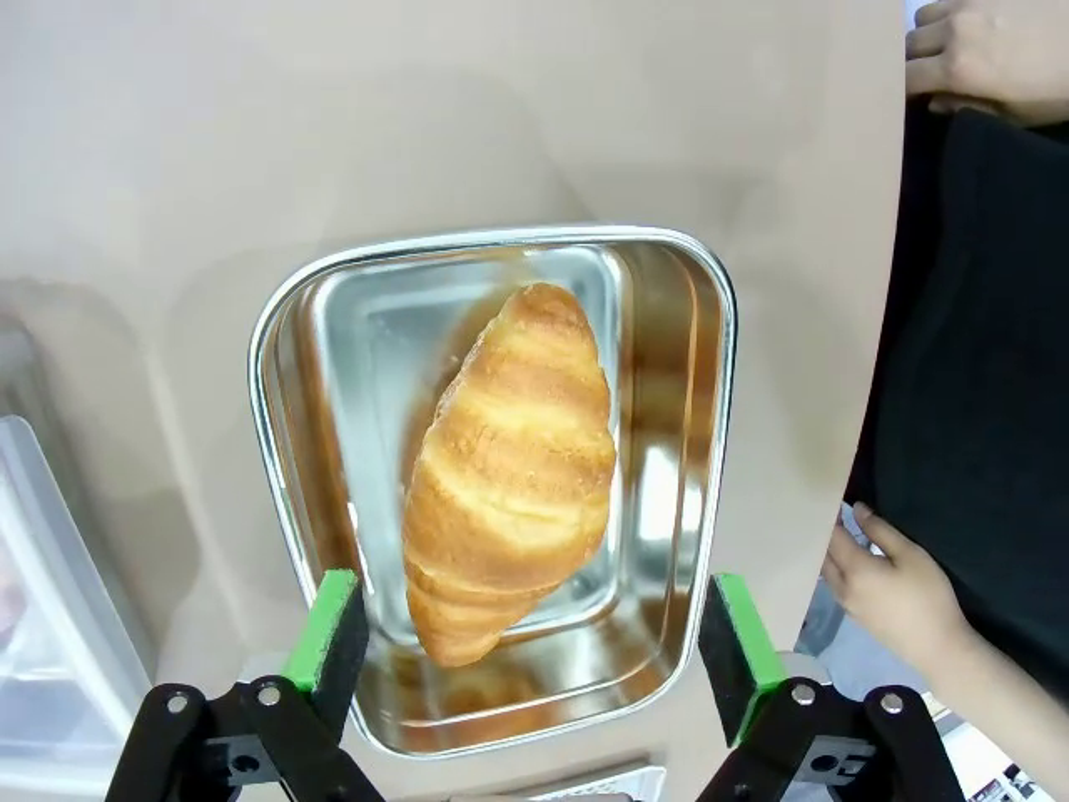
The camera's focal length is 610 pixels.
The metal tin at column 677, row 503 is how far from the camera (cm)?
Roughly 20.1 cm
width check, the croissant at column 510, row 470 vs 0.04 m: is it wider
Yes
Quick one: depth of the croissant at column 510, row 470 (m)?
Roughly 0.172 m
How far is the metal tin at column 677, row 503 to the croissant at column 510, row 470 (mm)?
Roughly 64 mm
